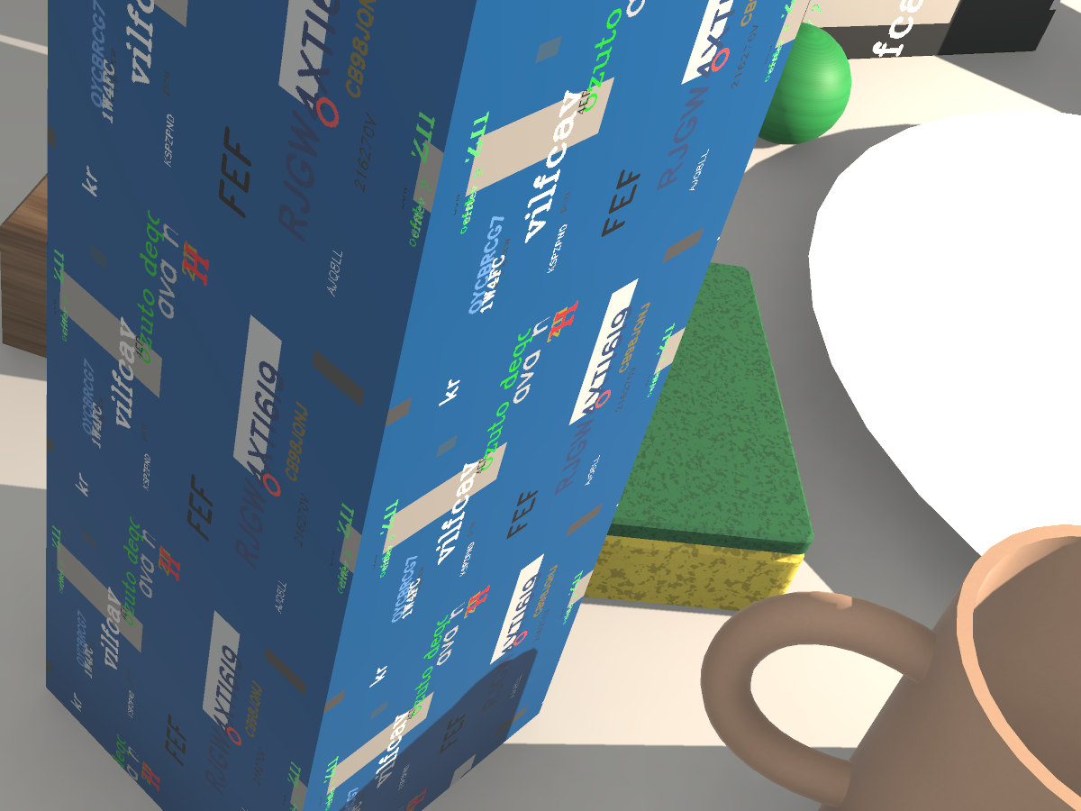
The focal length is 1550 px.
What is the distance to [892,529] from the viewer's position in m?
0.401

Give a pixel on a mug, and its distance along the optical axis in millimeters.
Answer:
(939, 694), 275 millimeters

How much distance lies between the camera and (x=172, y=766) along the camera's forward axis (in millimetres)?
287

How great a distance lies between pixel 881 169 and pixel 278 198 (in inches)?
13.22

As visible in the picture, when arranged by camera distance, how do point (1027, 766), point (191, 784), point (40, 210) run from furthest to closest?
1. point (40, 210)
2. point (191, 784)
3. point (1027, 766)

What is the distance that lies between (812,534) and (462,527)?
137 millimetres

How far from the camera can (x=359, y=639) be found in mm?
233

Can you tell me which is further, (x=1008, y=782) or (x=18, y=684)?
(x=18, y=684)

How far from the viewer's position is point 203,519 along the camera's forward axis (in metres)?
0.239

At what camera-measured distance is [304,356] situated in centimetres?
20.2

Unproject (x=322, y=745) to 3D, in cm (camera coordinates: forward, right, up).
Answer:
(24.7, -3.5, -5.4)

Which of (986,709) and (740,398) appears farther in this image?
(740,398)

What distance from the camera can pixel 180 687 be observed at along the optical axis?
27.0cm

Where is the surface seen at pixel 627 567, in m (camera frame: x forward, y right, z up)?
(0.353, 0.020, -0.037)

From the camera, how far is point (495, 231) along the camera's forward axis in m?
0.188

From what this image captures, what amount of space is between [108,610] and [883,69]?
0.397m

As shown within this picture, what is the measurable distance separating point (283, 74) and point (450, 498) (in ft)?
0.235

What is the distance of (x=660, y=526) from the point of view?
13.55 inches
